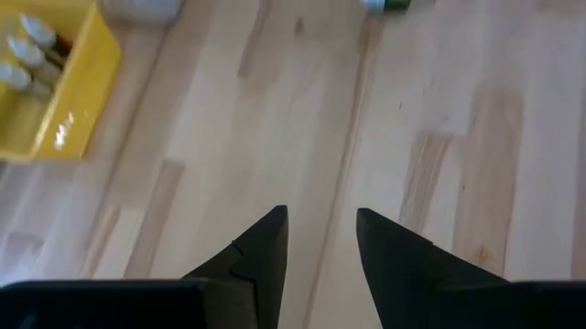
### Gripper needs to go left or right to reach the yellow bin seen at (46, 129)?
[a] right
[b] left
[b]

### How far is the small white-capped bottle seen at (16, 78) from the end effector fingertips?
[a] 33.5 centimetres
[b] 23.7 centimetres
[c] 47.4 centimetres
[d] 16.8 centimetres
[a]

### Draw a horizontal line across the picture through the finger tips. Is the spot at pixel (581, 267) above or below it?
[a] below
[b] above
[a]

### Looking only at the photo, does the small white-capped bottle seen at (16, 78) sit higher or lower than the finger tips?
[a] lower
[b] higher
[b]

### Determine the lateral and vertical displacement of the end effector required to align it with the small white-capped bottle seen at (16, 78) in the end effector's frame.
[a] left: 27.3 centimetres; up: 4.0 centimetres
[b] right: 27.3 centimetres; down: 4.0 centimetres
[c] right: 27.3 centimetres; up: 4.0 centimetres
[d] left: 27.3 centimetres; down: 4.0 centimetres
[a]

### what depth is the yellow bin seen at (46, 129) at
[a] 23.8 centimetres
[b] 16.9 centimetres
[a]

